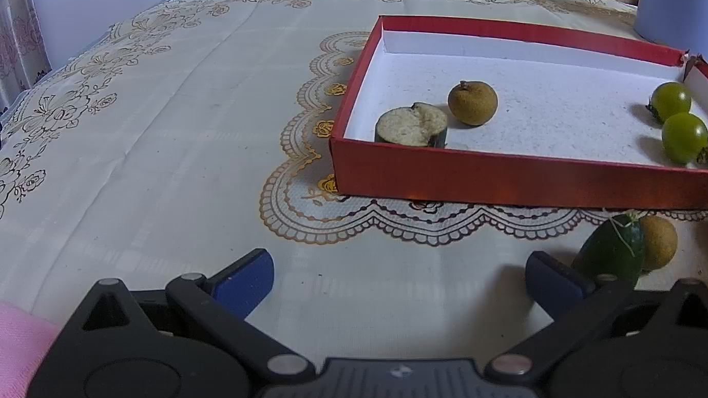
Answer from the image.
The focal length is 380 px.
Give the depth of the cut dark slice at pixel (420, 125) relative to the camera. Answer: Looks like 0.173 metres.
Grasp planning: width of the cut dark slice at pixel (420, 125)? Answer: My estimate is 0.032 metres.
How far off is the blue kettle from whoever took this picture? Answer: About 0.350 metres.
